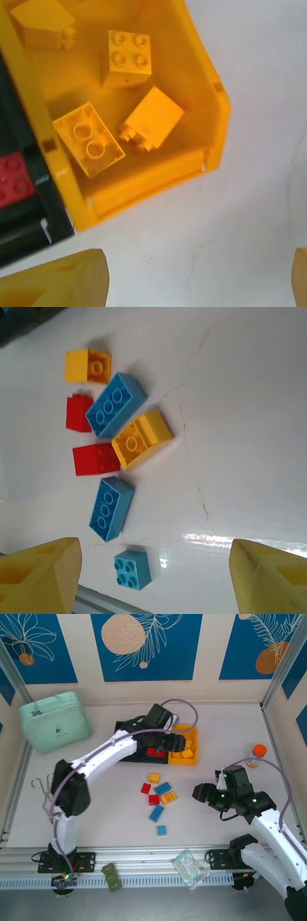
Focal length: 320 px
Q: Tell me how far into the scene the yellow bin located at column 150, row 191 sits, measured from the camera. Give it in centimeters. Reply in plain English.
A: 23.9 centimetres from the camera.
Q: Tell me how far into the scene the point at column 299, row 287 sits, measured from the camera. Give it in centimeters. Reply in plain English.
A: 8.4 centimetres from the camera.
Q: Tell me how far into the scene the point at column 15, row 86 sits, measured from the camera. Give it in centimeters. Reply in plain English.
A: 18.0 centimetres from the camera.
Q: Tell me how far into the scene the point at column 168, row 147 sits, measured from the camera. Give it in centimeters. Reply in plain English.
A: 27.7 centimetres from the camera.
Q: Tell me how far into the scene the point at column 172, row 305 sits, measured from the camera. Give it in centimeters. Reply in plain English.
A: 26.6 centimetres from the camera.
Q: Tell me how far into the scene the point at column 58, row 34 sits, measured from the camera. Give it in centimeters. Reply in plain English.
A: 23.8 centimetres from the camera.
Q: So how far away from us is the point at column 79, row 295 in this picture in centimeters? Reply in plain English.
A: Approximately 7.9 centimetres.
Q: Between the point at column 79, row 295 and the yellow bin located at column 150, row 191, how far is it in centimeters? Reply in plain English.
A: Just about 16.1 centimetres.
